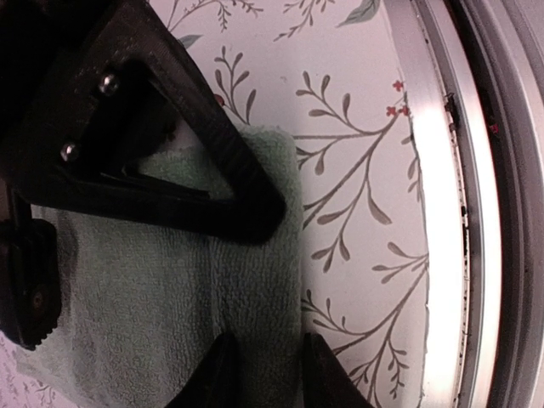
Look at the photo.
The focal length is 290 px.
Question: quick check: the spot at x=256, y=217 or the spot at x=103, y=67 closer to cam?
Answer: the spot at x=103, y=67

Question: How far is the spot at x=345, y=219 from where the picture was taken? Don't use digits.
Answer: ten centimetres

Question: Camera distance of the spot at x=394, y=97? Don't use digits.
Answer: nine centimetres

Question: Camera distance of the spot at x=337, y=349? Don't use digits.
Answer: nine centimetres

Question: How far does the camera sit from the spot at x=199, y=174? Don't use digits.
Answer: ten centimetres

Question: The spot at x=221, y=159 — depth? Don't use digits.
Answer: eight centimetres

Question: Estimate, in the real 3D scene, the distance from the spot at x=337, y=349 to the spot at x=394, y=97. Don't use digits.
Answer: nine centimetres

